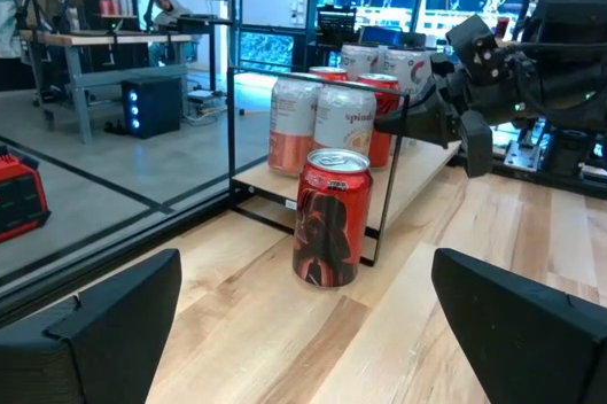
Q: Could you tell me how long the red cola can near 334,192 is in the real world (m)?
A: Approximately 0.127 m.
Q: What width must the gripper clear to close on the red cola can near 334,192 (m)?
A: Approximately 0.059 m.
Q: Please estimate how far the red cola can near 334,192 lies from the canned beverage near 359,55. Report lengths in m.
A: Approximately 0.300 m.
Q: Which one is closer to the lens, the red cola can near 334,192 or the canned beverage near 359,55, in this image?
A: The red cola can.
